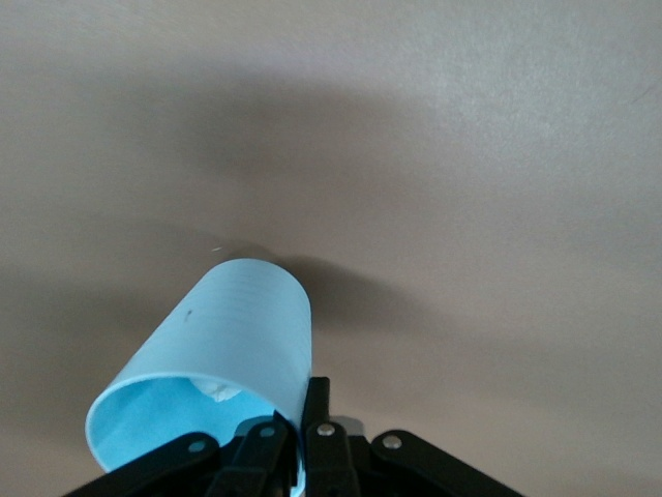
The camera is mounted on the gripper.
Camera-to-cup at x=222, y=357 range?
4.8 in
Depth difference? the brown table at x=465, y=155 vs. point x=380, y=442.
2.8 in
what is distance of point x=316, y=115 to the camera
7.2 in
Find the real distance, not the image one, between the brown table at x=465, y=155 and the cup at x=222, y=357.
5.3 in
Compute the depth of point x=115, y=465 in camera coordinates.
5.2 in
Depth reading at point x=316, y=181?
7.6 in
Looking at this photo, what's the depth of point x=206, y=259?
8.4 in
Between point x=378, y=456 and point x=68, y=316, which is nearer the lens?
Point x=378, y=456
